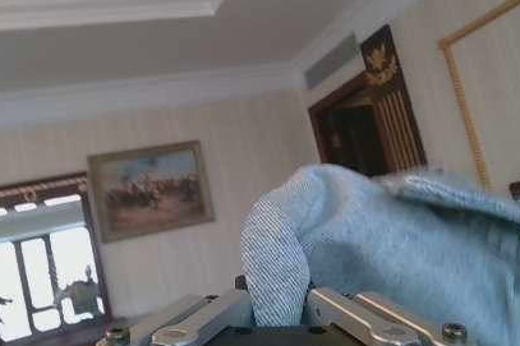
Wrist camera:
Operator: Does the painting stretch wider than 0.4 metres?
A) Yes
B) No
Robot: A)
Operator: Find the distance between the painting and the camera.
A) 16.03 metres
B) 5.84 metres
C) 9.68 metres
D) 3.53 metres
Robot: D)
